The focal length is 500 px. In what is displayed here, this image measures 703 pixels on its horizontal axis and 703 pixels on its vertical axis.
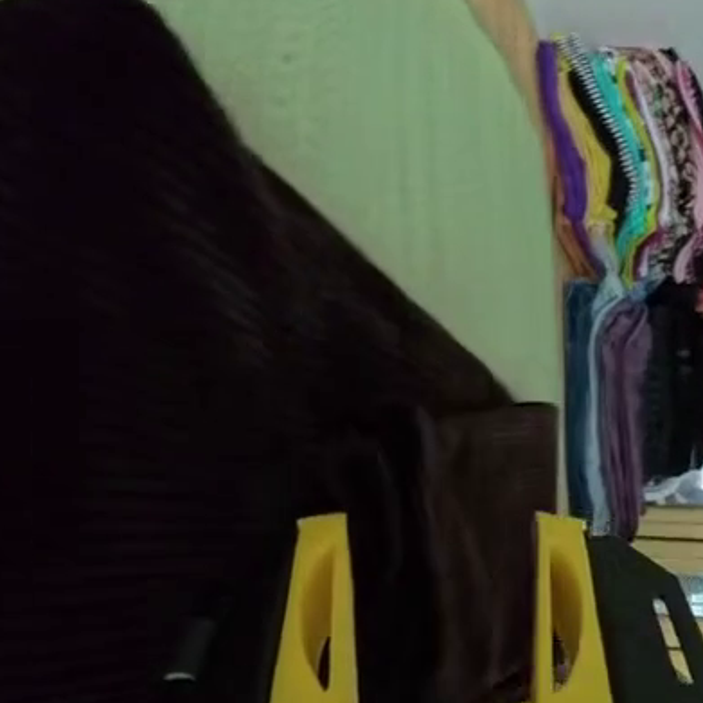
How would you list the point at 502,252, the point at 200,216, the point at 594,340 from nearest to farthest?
the point at 200,216 → the point at 502,252 → the point at 594,340

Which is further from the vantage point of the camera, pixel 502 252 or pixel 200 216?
pixel 502 252

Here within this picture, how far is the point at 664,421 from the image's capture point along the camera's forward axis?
1.029 m

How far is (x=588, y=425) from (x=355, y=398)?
0.675 meters

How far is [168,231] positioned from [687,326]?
1.224m

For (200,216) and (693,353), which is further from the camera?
(693,353)

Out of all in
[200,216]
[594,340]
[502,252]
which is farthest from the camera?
[594,340]

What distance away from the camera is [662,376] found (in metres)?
1.044

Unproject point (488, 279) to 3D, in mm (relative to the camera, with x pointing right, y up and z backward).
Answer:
(137, 79, -521)

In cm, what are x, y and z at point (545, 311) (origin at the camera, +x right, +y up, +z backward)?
(28.6, 7.1, -74.0)

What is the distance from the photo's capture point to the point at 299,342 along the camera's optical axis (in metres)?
0.216

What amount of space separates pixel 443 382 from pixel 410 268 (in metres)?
0.106

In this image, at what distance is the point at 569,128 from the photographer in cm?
83.9

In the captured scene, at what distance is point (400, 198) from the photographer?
0.372 m

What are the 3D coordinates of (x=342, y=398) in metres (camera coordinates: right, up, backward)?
(-0.004, -0.021, -0.233)

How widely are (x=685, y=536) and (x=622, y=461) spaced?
973mm

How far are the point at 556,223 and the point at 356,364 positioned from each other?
73.8 cm

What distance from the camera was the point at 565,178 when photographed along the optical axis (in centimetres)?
84.1

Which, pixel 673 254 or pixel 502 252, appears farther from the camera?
pixel 673 254

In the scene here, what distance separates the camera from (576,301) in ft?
2.780

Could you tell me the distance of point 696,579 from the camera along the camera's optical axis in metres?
1.302

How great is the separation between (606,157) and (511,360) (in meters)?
0.498

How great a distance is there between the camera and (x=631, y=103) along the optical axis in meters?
0.807
